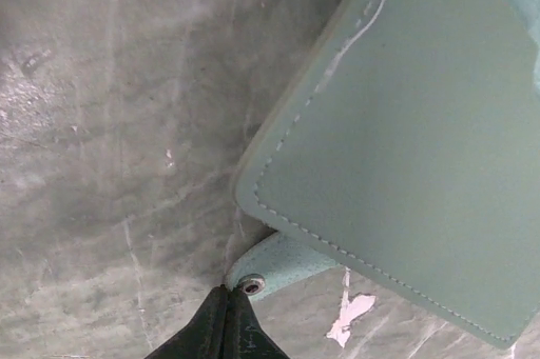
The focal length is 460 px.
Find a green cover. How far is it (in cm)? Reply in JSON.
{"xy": [413, 167], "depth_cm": 9.0}
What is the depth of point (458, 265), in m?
0.108
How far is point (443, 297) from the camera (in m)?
0.113
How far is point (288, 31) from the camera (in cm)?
9.9
